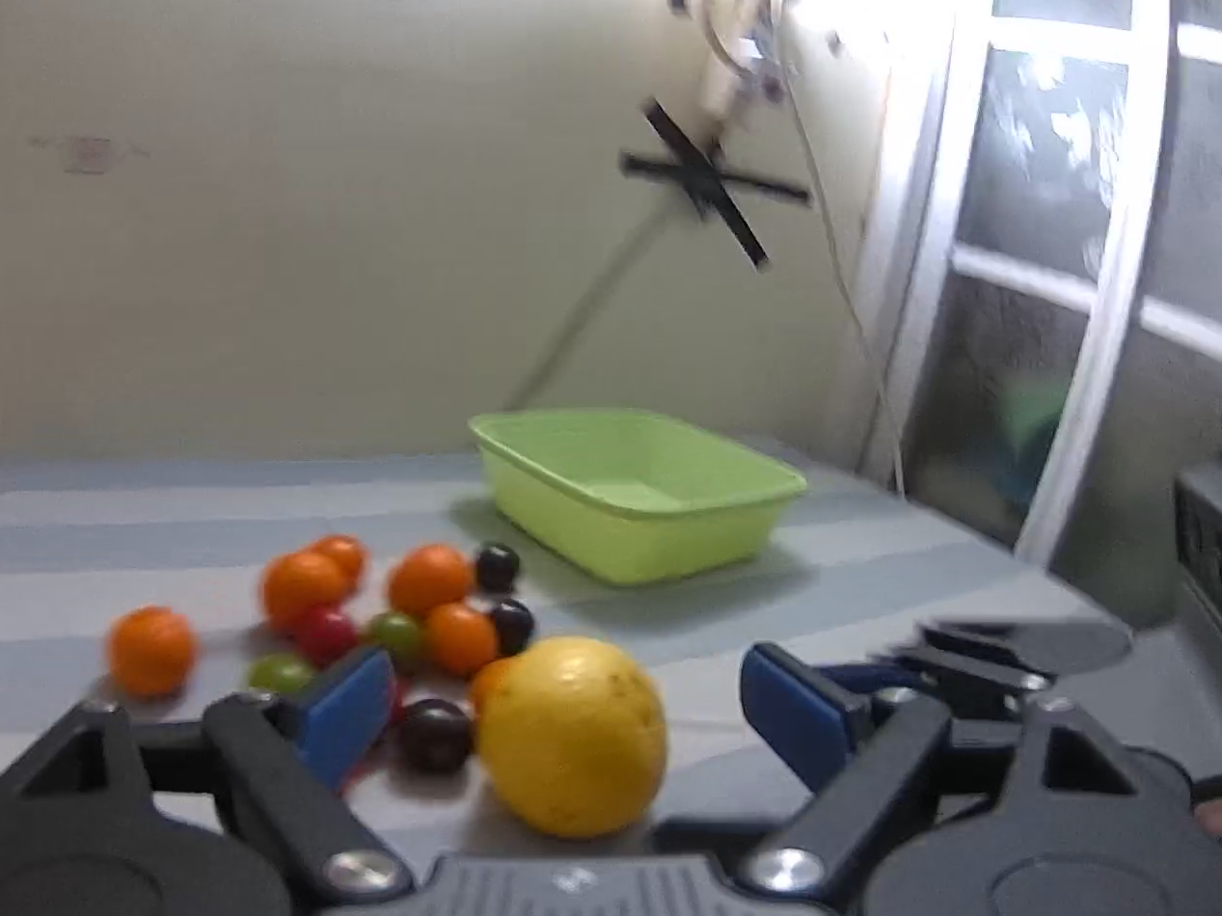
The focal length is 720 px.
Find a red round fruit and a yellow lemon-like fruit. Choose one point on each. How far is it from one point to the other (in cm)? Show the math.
Red round fruit: at (324, 634), depth ≈ 28.4 cm
Yellow lemon-like fruit: at (570, 730), depth ≈ 21.4 cm
Difference in the image plane ≈ 10.4 cm
Depth difference = 28.4 - 21.4 = 7.0 cm
Distance = √(difference in the image plane² + depth difference²) = √(10.4² + 7.0²) = 12.5 cm
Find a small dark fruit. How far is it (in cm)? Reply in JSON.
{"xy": [437, 730], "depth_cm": 24.4}
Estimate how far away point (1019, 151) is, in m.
0.60
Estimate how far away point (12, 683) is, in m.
0.23
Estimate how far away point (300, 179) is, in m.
0.45
